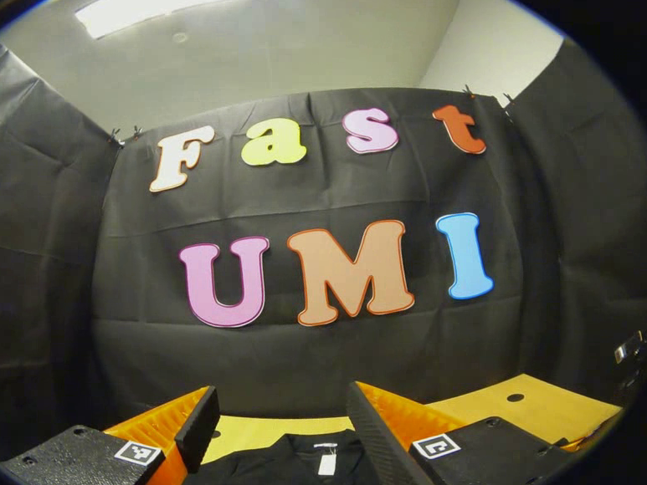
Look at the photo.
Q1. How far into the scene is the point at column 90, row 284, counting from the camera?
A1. I'd say 27.5 inches.

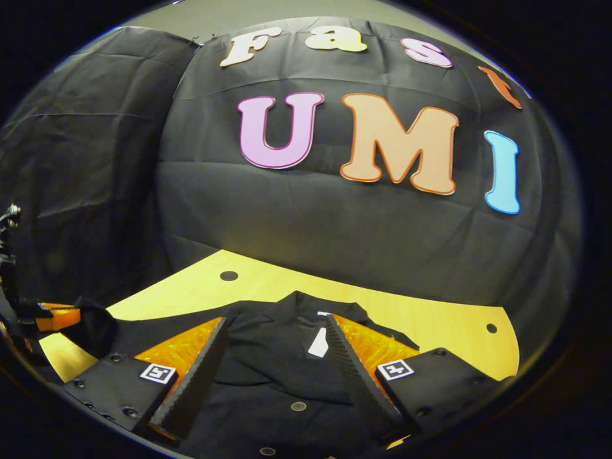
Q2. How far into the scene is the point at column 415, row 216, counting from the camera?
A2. I'd say 22.4 inches.

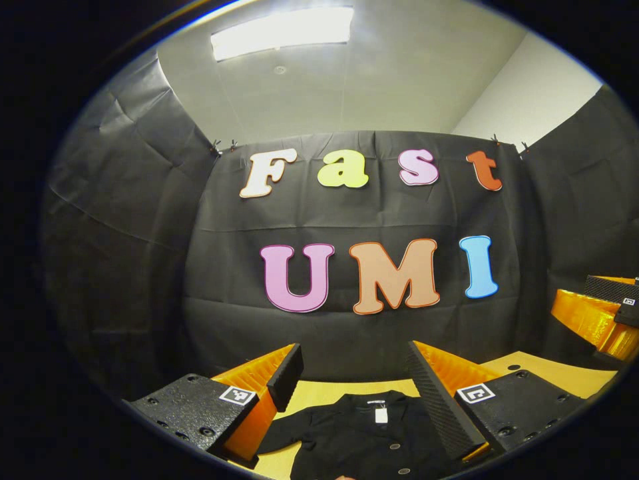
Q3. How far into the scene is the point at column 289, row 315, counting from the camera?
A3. I'd say 28.7 inches.

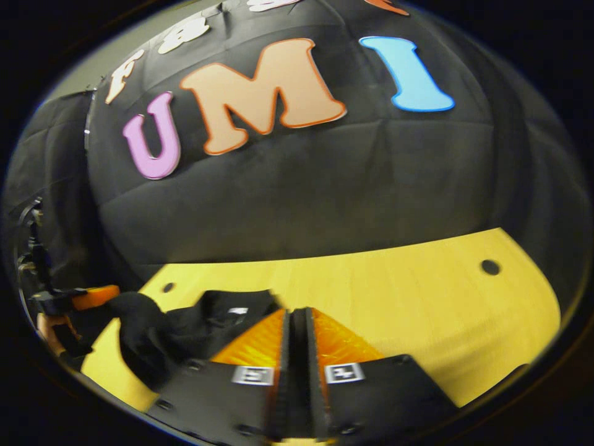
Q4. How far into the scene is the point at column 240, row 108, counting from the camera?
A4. I'd say 16.3 inches.

